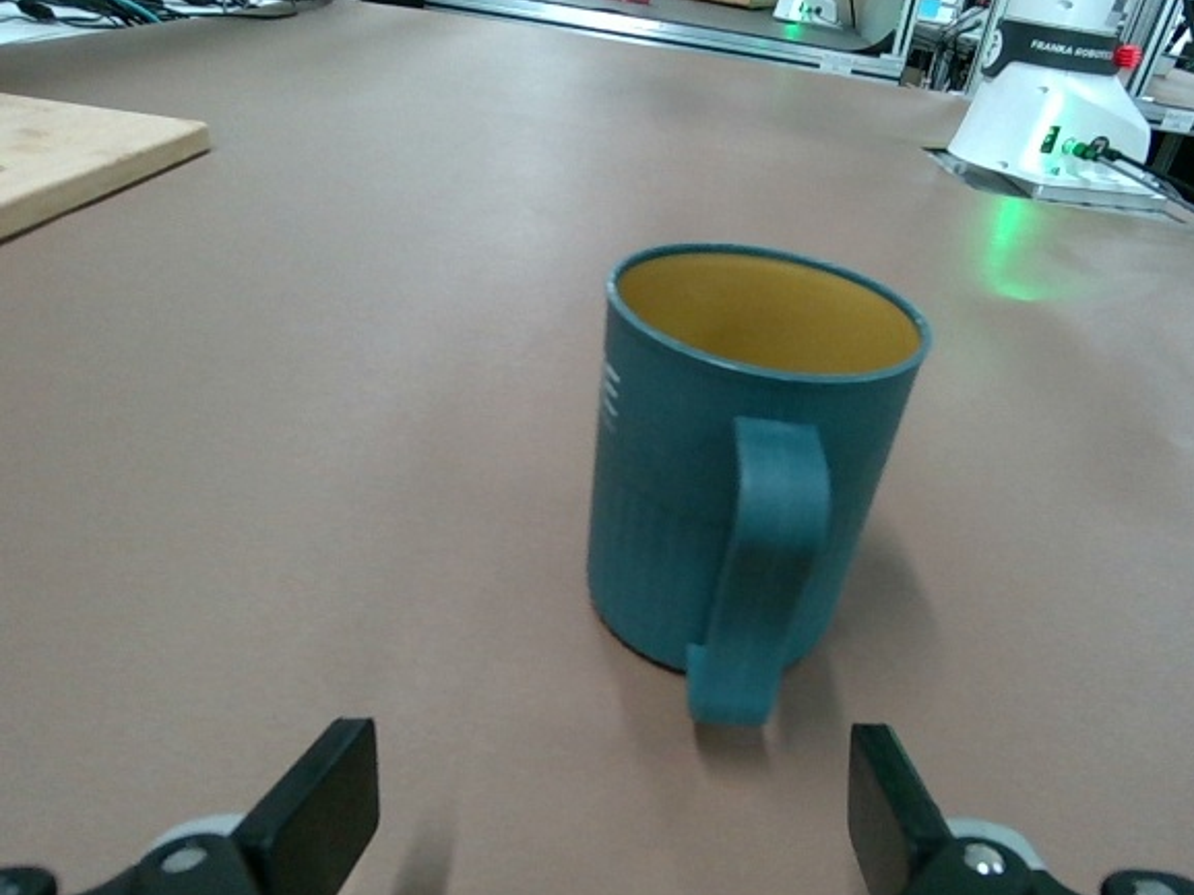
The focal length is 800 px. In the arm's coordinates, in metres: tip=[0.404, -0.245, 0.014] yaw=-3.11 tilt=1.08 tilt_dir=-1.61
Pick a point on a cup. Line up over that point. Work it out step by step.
Cup: at (740, 499)
Spot straight below the gripper: (608, 802)
Gap right in the image ≈ 0.019 m
Gap up in the image ≈ 0.018 m
Image right, in the arm's axes = (cos(yaw), sin(yaw)) = (cos(-3.11), sin(-3.11)) = (-1.000, -0.032)
Image up, in the arm's axes = (-sin(yaw), cos(yaw)) = (0.032, -1.000)
Move = gap right × image right + gap up × image up = 0.019 × (-1.000, -0.032) + 0.018 × (0.032, -1.000) = (-0.018, -0.019) m
Target = tip + move = (0.404, -0.245) + (-0.018, -0.019) = (0.386, -0.264) m
Distance to move = √((-0.018)² + (-0.019)²) = 0.026 m
Lined up already (within 0.02 m)? 0.026 ≥ 0.02, so no
